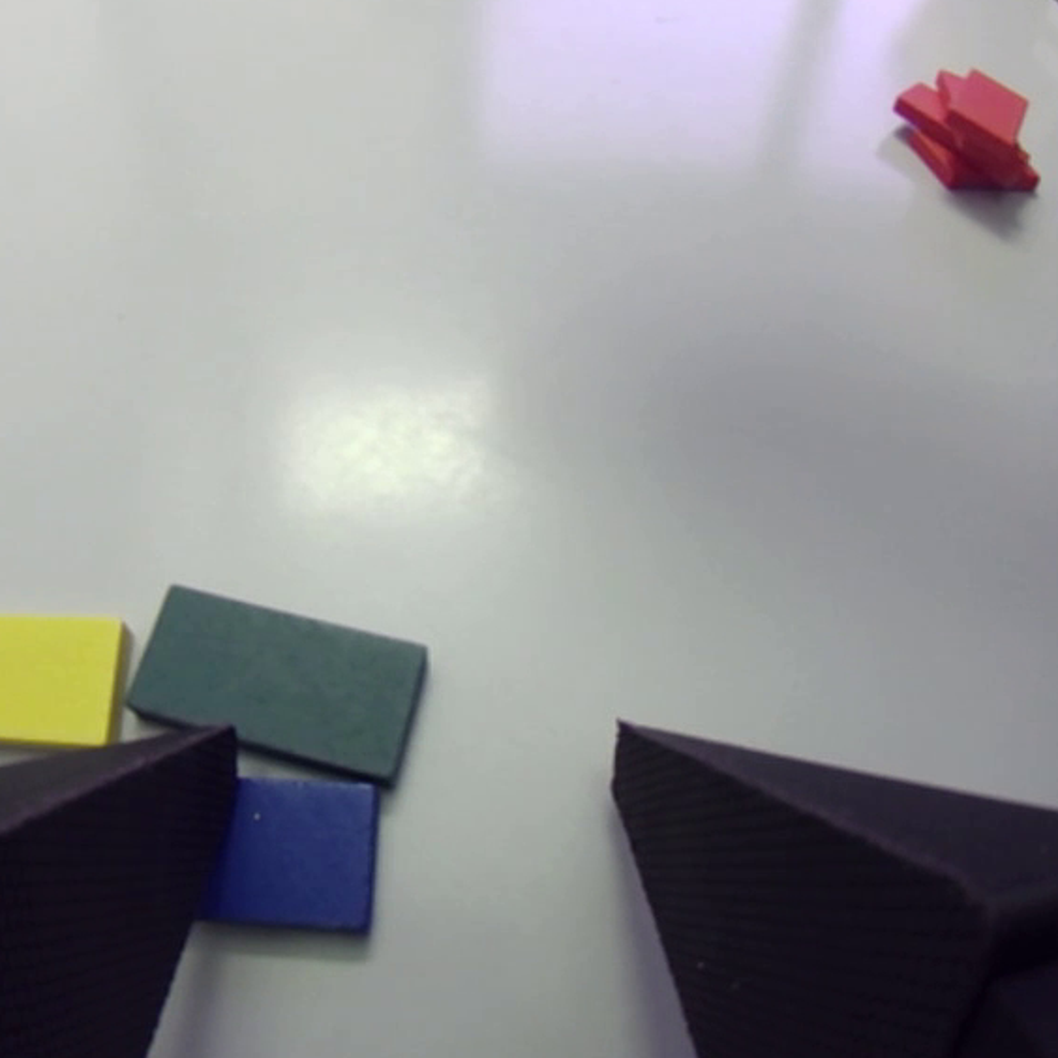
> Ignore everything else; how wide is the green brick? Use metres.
0.021 metres
